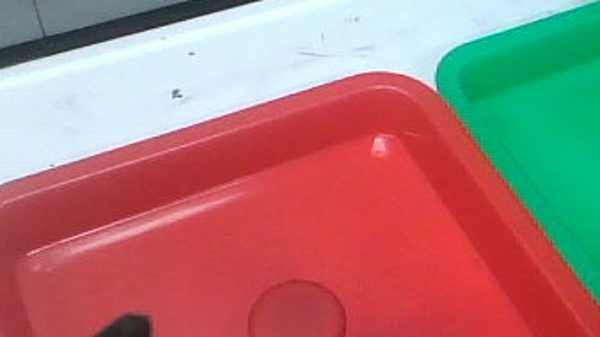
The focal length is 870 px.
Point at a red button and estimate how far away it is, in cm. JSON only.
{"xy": [299, 320], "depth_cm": 33.8}
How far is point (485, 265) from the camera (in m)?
0.451
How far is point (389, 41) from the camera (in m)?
0.563
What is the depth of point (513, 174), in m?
0.460
